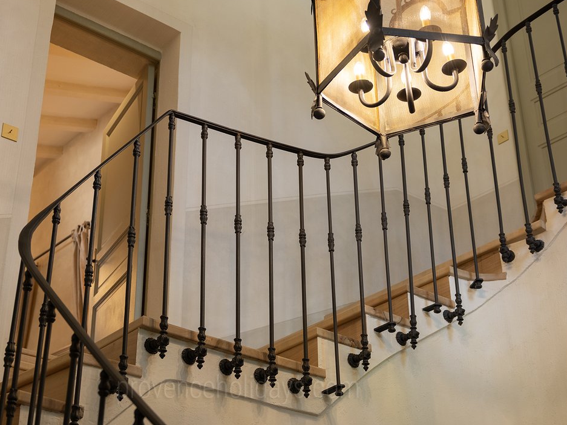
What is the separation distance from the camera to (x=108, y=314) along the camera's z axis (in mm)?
4791

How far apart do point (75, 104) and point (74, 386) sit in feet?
16.3

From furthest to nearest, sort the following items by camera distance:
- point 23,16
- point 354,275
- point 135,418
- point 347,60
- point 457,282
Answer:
point 354,275, point 23,16, point 457,282, point 347,60, point 135,418

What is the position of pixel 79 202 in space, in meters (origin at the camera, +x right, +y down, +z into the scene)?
(-1.83, -0.09, 6.81)

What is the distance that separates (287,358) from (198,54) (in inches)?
92.3

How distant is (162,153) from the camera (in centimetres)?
467

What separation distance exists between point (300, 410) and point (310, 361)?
29cm

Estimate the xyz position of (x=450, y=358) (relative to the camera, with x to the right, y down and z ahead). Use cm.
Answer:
(76, 67, 354)

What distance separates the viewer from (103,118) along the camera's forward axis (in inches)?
289

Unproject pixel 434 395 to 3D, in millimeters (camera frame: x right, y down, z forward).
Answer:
(676, 822, 3459)

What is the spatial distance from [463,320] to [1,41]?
9.24ft

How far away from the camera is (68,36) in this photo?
485 cm

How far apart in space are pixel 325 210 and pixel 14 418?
3.10 meters

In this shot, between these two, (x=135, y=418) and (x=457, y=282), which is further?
(x=457, y=282)

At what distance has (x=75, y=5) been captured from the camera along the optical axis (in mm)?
4744

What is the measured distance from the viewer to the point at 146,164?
15.6ft

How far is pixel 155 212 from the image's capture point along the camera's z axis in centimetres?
456

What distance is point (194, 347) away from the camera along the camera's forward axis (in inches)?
113

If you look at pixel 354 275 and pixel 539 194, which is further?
pixel 354 275

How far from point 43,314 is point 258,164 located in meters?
2.91

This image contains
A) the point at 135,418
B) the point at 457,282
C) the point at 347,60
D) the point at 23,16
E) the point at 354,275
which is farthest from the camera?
the point at 354,275

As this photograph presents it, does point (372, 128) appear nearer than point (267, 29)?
Yes

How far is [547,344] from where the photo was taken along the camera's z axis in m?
3.52
